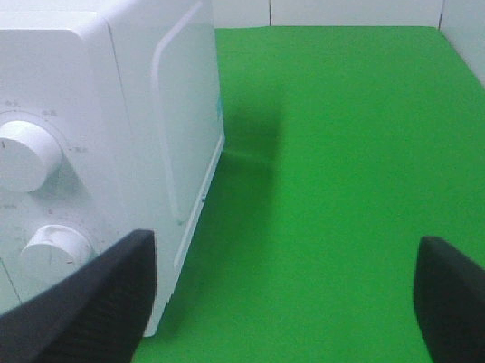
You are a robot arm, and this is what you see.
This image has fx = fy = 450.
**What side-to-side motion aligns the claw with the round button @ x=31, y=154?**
left by 13.2 centimeters

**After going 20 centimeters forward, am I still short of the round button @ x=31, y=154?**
no

